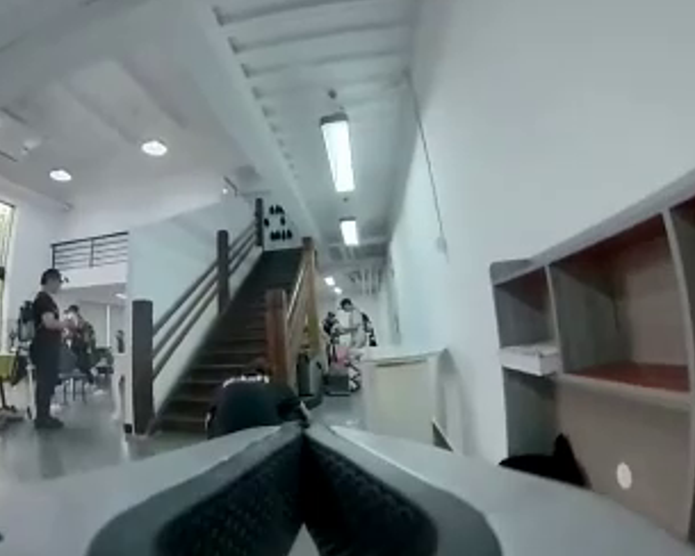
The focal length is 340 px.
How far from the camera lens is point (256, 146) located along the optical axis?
2.674 meters

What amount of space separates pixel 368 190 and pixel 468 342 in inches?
112.35

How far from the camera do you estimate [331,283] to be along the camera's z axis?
568.9 cm

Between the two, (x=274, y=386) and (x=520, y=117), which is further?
(x=274, y=386)

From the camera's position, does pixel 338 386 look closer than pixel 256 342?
No

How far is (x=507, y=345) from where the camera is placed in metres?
0.903

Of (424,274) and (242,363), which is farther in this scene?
(242,363)

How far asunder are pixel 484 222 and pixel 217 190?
530.5 centimetres

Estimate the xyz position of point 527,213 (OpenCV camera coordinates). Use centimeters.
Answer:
(52.9, -18.5, 95.3)

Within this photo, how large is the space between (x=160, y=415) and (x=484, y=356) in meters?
3.079

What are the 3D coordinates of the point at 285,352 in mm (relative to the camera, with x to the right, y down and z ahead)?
(-526, 646, 2914)

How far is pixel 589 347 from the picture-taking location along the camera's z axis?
0.591 m

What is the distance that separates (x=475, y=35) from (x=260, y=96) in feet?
5.844

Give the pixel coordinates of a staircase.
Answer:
(231, 329)

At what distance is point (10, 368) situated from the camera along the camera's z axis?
2.790m

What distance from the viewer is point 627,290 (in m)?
0.557

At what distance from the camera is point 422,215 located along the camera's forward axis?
2.515 metres

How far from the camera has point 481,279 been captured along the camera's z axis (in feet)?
4.710
